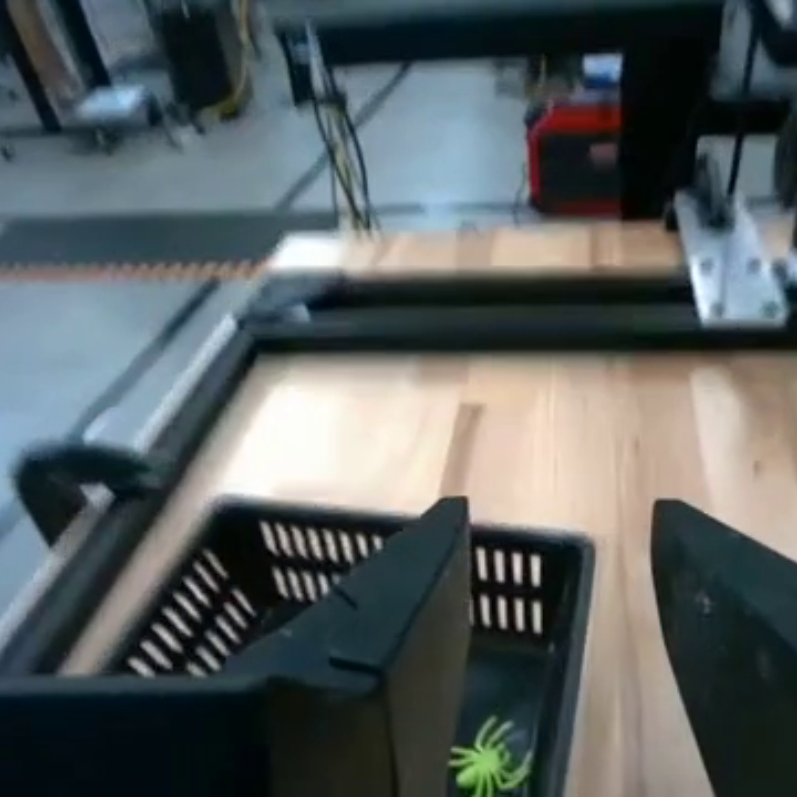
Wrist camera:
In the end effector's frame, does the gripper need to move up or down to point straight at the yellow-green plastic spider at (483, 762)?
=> down
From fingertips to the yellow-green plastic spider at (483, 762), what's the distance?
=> 17.1 cm
